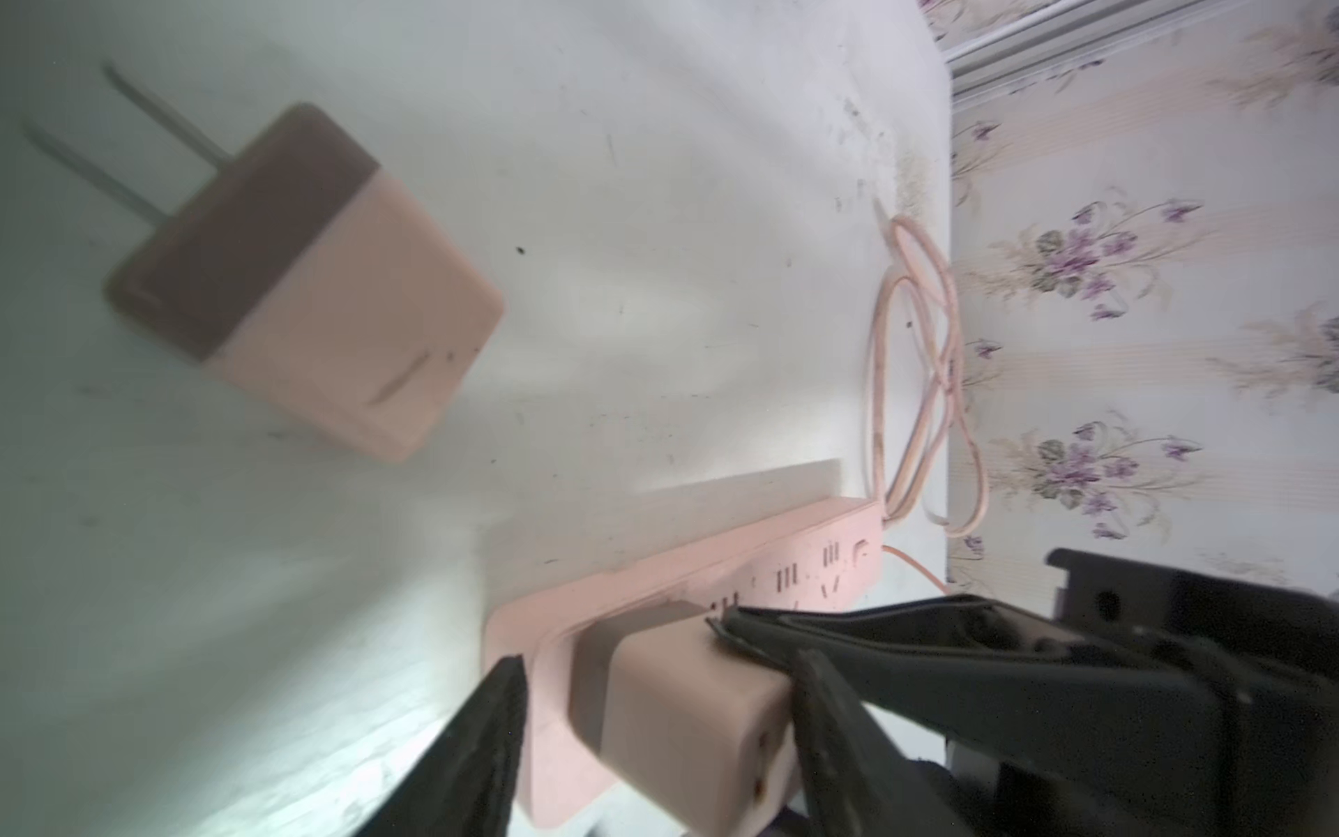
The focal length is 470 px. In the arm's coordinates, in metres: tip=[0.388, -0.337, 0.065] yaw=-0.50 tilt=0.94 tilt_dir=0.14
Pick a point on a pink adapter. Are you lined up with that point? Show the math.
Pink adapter: at (681, 724)
Spot straight below the gripper: (654, 674)
Gap right in the image ≈ -0.003 m
Gap up in the image ≈ -0.004 m
Image right, in the arm's axes = (cos(yaw), sin(yaw)) = (cos(-0.50), sin(-0.50)) = (0.878, -0.479)
Image up, in the arm's axes = (-sin(yaw), cos(yaw)) = (0.479, 0.878)
Move = gap right * image right + gap up * image up = -0.003 * (0.878, -0.479) + (-0.004) * (0.479, 0.878) = (-0.005, -0.002) m
Target = tip + move = (0.388, -0.337) + (-0.005, -0.002) = (0.383, -0.339) m
Length of the move = sqrt((-0.005)^2 + (-0.002)^2) = 0.005 m
Lined up (within 0.02 m)? 0.005 < 0.02, so yes
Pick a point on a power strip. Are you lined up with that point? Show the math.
Power strip: at (761, 566)
Spot straight below the gripper: (654, 674)
Gap right in the image ≈ 0.078 m
Gap up in the image ≈ 0.001 m
Image right, in the arm's axes = (cos(yaw), sin(yaw)) = (cos(-0.50), sin(-0.50)) = (0.878, -0.479)
Image up, in the arm's axes = (-sin(yaw), cos(yaw)) = (0.479, 0.878)
Move = gap right * image right + gap up * image up = 0.078 * (0.878, -0.479) + 0.001 * (0.479, 0.878) = (0.069, -0.036) m
Target = tip + move = (0.388, -0.337) + (0.069, -0.036) = (0.457, -0.373) m
Length of the move = sqrt(0.069^2 + (-0.036)^2) = 0.078 m
Lined up (within 0.02 m)? 0.078 >= 0.02, so no
